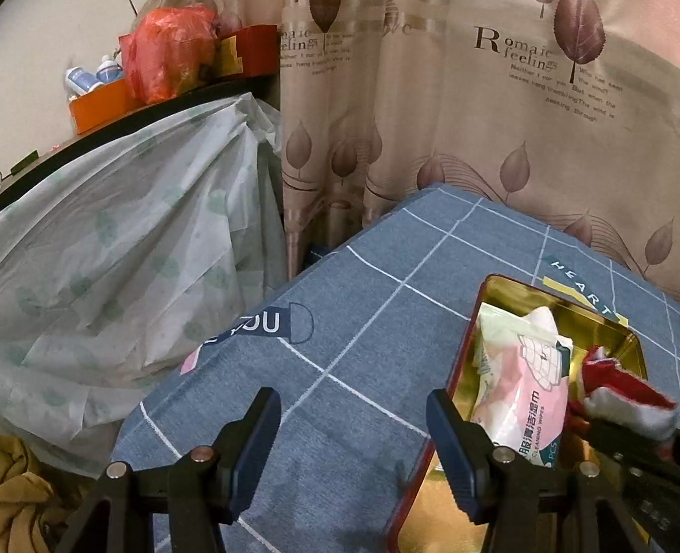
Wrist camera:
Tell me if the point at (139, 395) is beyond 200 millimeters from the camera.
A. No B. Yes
B. Yes
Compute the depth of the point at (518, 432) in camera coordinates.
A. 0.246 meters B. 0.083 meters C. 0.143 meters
C. 0.143 meters
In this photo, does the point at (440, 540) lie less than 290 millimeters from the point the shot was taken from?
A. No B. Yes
B. Yes
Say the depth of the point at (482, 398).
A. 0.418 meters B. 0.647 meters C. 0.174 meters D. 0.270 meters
C. 0.174 meters
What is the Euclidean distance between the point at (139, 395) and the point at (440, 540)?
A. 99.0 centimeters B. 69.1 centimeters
B. 69.1 centimeters
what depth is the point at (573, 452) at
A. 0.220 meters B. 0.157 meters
B. 0.157 meters
